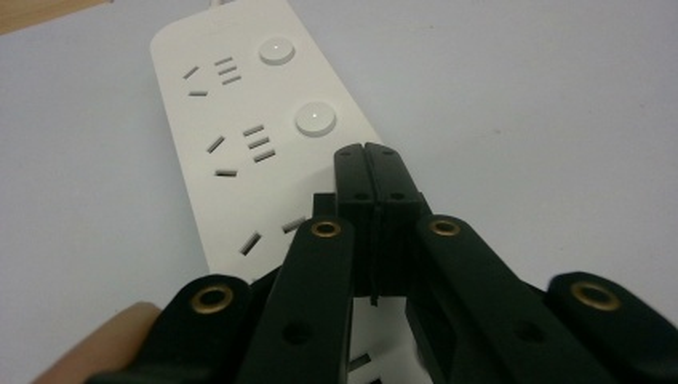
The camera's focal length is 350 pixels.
1. How far away does the white power strip @ 240,136 sit from the point where this was shot in centimetres?
I'd estimate 12.9cm.
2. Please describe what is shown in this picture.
A black gripper with its jaws closed is positioned over a white power strip lying on a pale surface, with part of what appears to be a finger visible at the lower left.
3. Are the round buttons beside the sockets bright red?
No, the round buttons are white.
